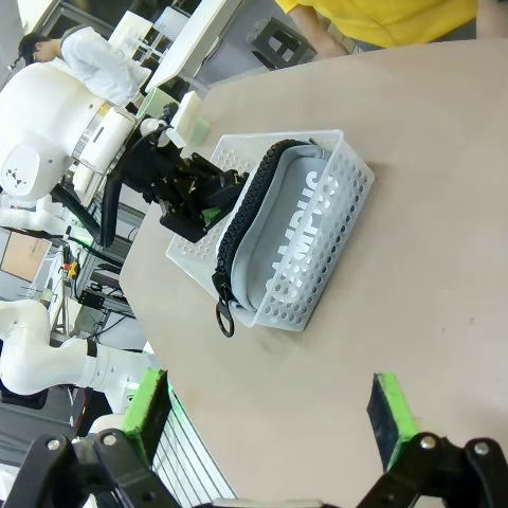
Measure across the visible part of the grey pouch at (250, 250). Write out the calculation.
True span ≈ 21.6 cm
Endpoints: (218, 320), (301, 142)
Apparent span = sqrt((301 - 218)^2 + (320 - 142)^2) = 196 px
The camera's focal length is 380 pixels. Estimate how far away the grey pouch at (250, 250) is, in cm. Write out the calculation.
Distance from the camera = focal length * true span / apparent span = 380 * 21.6 / 196 = 41.9 cm
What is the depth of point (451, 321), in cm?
27.7
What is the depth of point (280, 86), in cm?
66.1
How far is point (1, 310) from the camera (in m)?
0.718
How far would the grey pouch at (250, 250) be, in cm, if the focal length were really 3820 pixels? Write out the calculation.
Distance from the camera = focal length * true span / apparent span = 3820 * 21.6 / 196 = 421.0 cm
